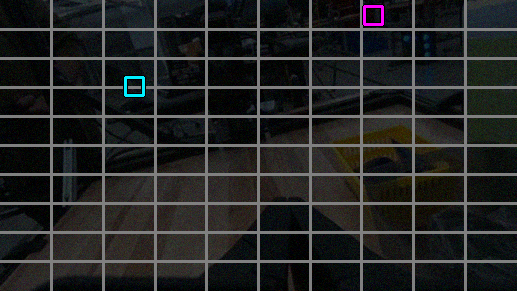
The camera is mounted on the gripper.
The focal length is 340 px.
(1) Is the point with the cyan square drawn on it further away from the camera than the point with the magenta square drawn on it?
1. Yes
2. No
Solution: 2. No
